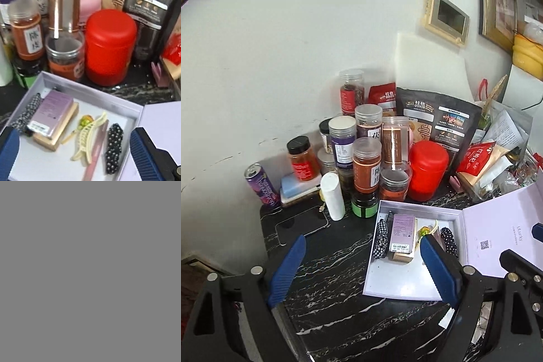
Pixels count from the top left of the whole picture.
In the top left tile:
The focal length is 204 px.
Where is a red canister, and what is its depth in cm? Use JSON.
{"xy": [110, 46], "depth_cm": 36.5}
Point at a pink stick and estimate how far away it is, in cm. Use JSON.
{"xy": [96, 159], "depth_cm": 34.5}
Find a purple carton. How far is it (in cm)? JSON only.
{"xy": [50, 114], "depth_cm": 35.7}
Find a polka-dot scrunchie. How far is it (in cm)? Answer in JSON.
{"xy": [114, 147], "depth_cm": 34.6}
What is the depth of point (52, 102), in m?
0.374
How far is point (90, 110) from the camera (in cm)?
42.2
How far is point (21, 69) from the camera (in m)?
0.409
